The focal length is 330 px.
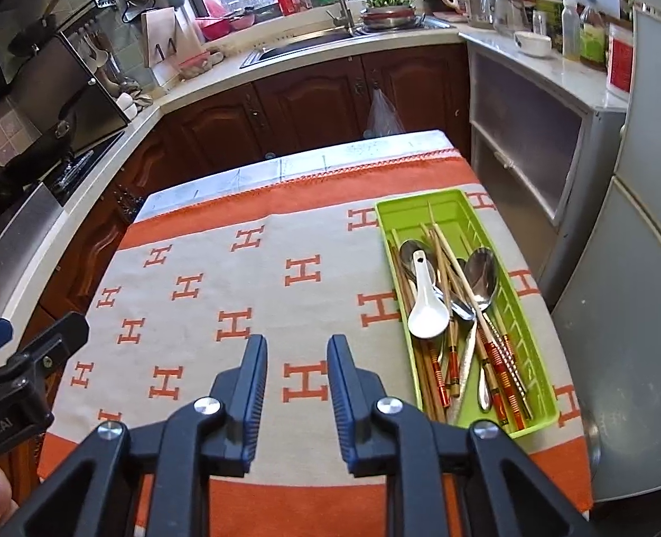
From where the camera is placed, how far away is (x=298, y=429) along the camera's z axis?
11.00 inches

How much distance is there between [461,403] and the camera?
0.843 ft

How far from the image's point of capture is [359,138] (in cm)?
110.5

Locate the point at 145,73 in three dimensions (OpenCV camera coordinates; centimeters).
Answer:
(-70.9, -77.6, 94.9)

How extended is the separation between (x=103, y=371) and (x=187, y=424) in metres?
0.42

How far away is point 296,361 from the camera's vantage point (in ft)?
1.08

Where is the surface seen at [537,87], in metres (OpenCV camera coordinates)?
(0.497, -0.410, 0.553)

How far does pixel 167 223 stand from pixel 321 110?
70.5 cm

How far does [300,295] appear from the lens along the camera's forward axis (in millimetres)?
386

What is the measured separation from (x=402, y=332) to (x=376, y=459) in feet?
0.88

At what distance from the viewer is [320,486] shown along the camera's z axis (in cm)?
24.0

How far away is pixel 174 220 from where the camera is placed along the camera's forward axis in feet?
1.83

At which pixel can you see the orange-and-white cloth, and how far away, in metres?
[242, 277], 0.424 metres

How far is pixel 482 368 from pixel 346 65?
0.97m

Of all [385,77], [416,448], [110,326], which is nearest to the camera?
[416,448]

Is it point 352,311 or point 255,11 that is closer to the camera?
point 352,311

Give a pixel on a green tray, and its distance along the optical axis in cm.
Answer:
(530, 356), 24.3 cm

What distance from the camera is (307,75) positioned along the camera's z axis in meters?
0.92

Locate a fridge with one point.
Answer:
(654,266)

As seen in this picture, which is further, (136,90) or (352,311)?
(136,90)
